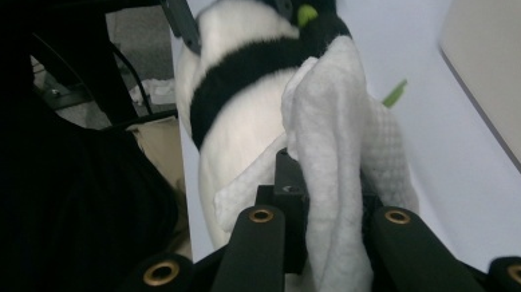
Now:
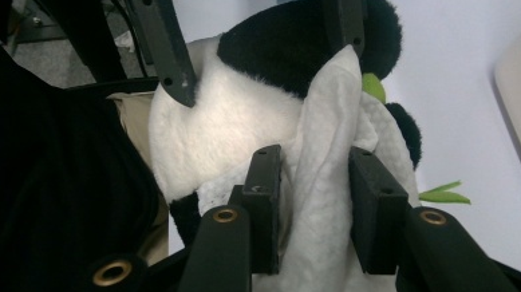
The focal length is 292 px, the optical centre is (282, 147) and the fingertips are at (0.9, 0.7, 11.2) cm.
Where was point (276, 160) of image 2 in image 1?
[240, 76]
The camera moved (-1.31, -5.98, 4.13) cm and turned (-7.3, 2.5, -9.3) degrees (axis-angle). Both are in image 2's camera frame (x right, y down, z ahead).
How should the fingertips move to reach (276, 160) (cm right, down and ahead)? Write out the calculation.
Match in image 1: (240, 76)
Lens distortion: small
Corrected for the turn = (240, 76) rotated by (7.3, -2.5, 9.3) degrees = (241, 27)
Disparity in y = 27 − 160 = -133 px
Pixels from centre = 27 − 147 = -120 px
Depth = (focal length × move down − pixels from centre × move ahead) ÷ disparity = (292 × (-5.98) − (-120) × 4.13) ÷ (-133) = (-1746.16 − (-495.6)) ÷ (-133) = -1250.56 ÷ (-133) = 9.4 cm
Right of the camera = (x − centre x) × depth ÷ focal length = (276 − 282) × 9.4 ÷ 292 = -0.2 cm
Down from the camera = (y − centre y) × depth ÷ focal length = (160 − 147) × 9.4 ÷ 292 = 0.4 cm
From the fingertips = (right, down, depth) − fingertips = (-0.2, 0.4, 9.4) − (0.9, 0.7, 11.2) = (-1.1, -0.3, -1.8) cm
Between the fingers? yes
